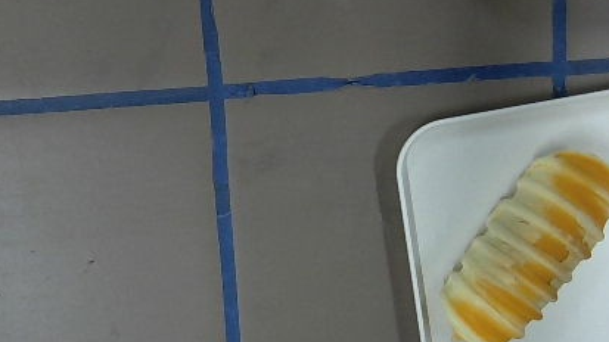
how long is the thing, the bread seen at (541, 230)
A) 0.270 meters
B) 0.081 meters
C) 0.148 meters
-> C) 0.148 meters
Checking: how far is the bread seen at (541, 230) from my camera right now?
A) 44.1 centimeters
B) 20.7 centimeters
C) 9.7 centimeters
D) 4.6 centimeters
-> A) 44.1 centimeters
